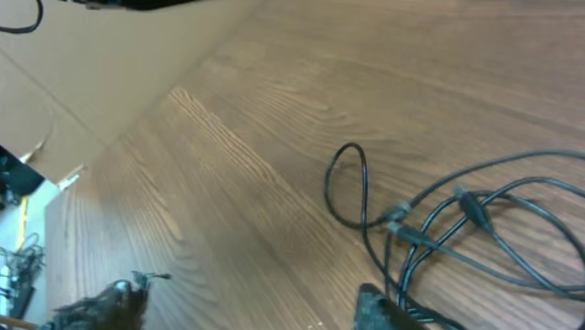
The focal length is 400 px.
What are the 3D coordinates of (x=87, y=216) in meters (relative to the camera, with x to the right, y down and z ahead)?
(-0.401, 0.102, 0.746)

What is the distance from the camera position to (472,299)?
343 mm

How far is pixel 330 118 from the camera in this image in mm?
574

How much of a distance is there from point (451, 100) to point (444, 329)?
0.263 metres

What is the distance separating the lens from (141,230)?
630 mm

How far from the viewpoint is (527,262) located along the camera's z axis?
341 millimetres

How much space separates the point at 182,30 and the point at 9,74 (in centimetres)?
36.4

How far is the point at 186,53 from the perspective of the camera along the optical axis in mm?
909

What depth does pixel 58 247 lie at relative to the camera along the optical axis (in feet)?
2.390

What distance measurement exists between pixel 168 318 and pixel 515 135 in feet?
1.434

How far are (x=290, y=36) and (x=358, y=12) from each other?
0.467 ft

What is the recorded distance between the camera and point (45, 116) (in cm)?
80.1

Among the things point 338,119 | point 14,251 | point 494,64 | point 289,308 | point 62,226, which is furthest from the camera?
point 14,251

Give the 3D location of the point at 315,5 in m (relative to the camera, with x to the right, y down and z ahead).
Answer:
(0.045, -0.327, 0.822)

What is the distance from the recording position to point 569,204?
35.5 cm

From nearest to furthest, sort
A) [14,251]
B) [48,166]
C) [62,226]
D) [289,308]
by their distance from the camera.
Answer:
[289,308]
[62,226]
[48,166]
[14,251]

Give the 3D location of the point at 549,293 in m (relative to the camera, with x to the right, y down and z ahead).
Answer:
(0.192, 0.096, 0.321)

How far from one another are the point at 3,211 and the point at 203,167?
11.078 ft

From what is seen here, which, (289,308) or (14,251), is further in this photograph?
(14,251)

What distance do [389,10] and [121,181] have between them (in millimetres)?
584

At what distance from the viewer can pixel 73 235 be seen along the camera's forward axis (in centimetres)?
72.9

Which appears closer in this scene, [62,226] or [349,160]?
[349,160]

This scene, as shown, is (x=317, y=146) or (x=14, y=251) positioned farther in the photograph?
(x=14, y=251)
